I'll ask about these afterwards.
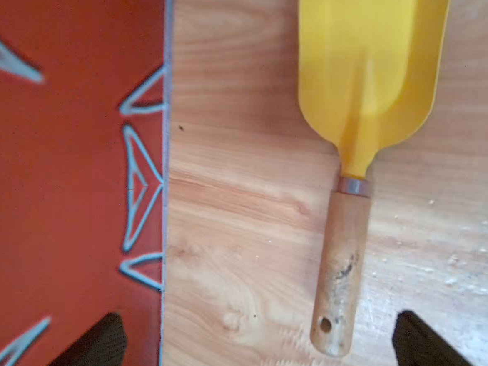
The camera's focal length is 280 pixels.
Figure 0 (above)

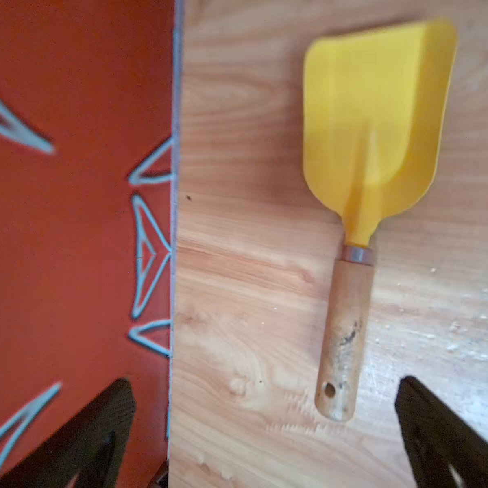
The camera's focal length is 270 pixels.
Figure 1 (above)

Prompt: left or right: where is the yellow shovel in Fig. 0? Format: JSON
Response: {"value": "right"}

